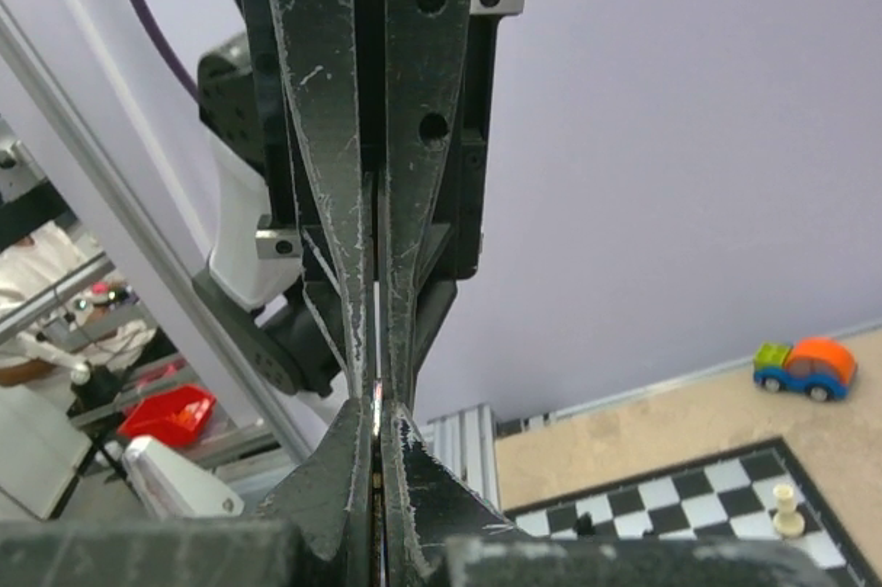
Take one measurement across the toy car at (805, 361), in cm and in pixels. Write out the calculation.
True size ≈ 6.1 cm
Edge pixels: (800, 391), (810, 338)
Apparent size = √((810 - 800)² + (391 - 338)²) = 54 px
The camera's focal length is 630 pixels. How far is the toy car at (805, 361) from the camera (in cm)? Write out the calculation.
Depth = focal length × true size / apparent size = 630 × 6.1 / 54 = 71.2 cm
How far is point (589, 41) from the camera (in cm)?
67.5
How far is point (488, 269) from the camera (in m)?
0.840
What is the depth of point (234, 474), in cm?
110.8
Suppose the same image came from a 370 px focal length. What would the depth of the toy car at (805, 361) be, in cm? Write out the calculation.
Depth = focal length × true size / apparent size = 370 × 6.1 / 54 = 41.8 cm
